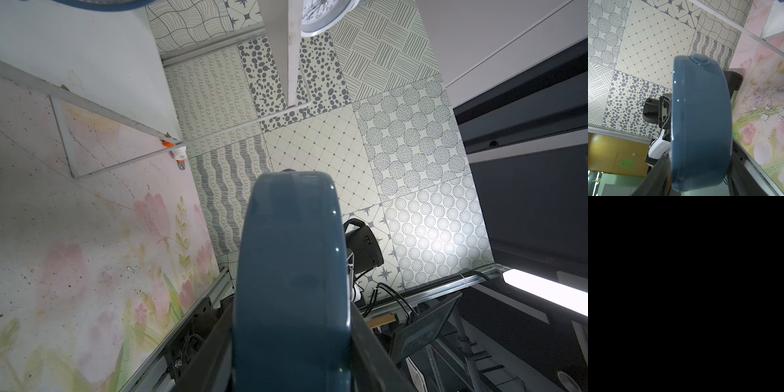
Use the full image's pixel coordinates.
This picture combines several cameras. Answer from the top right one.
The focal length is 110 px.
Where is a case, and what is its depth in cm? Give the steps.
Position in the image: (700, 118)
Edges: (671, 122), (731, 122)
Apparent span = 731 − 671 = 60 px
Actual span ≈ 4.2 cm
Distance from the camera = focal length × actual span / apparent span = 110 × 4.2 / 60 = 7.7 cm
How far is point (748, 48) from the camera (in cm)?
53.1
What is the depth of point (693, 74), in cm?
8.1
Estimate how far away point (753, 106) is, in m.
0.404
